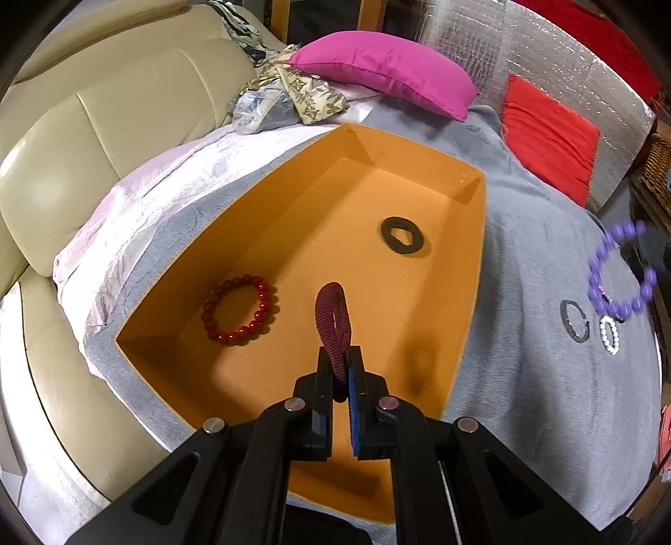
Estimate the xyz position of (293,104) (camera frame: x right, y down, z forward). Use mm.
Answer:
(-87, -393, 444)

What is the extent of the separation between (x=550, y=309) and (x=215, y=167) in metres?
0.494

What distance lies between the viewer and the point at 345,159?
0.345 metres

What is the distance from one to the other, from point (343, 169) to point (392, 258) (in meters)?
0.164

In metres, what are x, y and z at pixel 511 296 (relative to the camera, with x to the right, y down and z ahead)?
(0.197, 0.009, 0.239)

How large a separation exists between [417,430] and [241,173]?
37.0 centimetres

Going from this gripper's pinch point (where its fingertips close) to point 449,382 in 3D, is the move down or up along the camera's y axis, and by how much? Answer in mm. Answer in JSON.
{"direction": "down", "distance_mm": 19}

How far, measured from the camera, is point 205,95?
373mm

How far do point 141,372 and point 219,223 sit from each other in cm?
12.6

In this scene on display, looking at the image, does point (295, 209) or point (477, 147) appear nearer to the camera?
point (295, 209)

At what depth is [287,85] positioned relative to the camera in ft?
1.383

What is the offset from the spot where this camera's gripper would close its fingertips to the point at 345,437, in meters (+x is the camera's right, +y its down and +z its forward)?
(0.008, 0.069, 0.028)

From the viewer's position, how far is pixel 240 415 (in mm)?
159

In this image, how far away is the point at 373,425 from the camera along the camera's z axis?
0.071 m

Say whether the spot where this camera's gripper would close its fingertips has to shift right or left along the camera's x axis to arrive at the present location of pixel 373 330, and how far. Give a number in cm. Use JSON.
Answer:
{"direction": "right", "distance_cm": 3.1}

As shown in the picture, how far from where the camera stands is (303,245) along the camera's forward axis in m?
0.244

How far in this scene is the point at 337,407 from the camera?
17.3 centimetres

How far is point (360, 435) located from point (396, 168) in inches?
13.54

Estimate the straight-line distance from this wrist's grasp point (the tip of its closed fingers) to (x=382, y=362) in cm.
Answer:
7.2

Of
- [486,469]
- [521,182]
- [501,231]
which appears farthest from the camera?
[521,182]

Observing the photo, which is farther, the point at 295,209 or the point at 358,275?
the point at 295,209

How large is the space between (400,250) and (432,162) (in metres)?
0.153

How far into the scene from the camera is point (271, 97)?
40.9 centimetres

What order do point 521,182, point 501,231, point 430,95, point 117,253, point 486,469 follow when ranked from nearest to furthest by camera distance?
point 486,469 < point 117,253 < point 501,231 < point 430,95 < point 521,182

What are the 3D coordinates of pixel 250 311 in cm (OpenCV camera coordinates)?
(-6.8, 1.9, 20.2)

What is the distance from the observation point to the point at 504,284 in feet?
0.808
